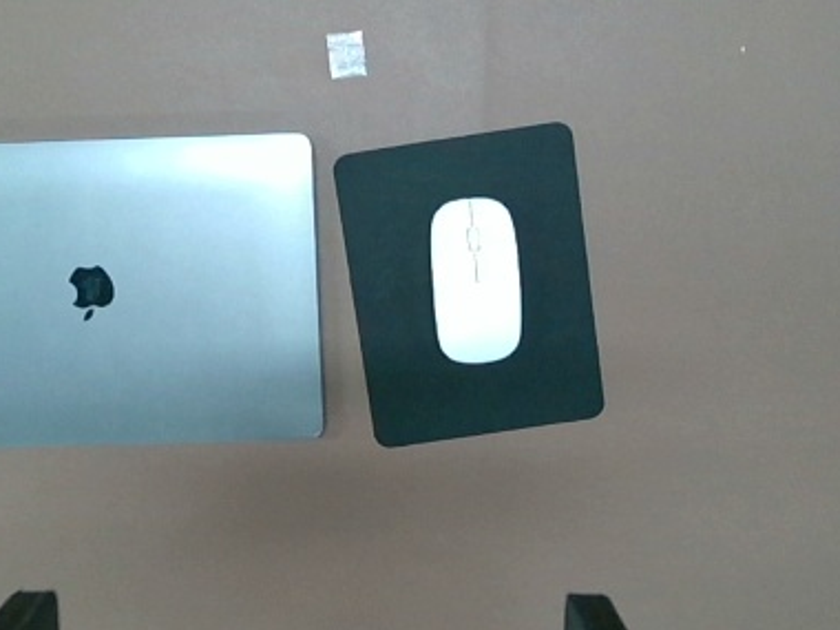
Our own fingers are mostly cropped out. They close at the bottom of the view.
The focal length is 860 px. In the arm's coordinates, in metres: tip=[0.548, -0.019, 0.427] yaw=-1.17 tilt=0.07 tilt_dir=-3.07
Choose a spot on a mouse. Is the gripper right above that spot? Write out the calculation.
Mouse: pixel (471, 231)
Going straight down, the gripper lands at: (366, 284)
Offset right in the image ≈ 0.073 m
Offset up in the image ≈ 0.035 m
Image right, in the arm's axes = (cos(yaw), sin(yaw)) = (cos(-1.17), sin(-1.17)) = (0.390, -0.921)
Image up, in the arm's axes = (-sin(yaw), cos(yaw)) = (0.921, 0.390)
Move = offset right × image right + offset up × image up = 0.073 × (0.390, -0.921) + 0.035 × (0.921, 0.390) = (0.061, -0.054) m
Target = tip + move = (0.548, -0.019) + (0.061, -0.054) = (0.609, -0.073) m
Length of the move = √(0.061² + (-0.054)²) = 0.081 m
Lined up (within 0.02 m)? 0.081 ≥ 0.02, so no
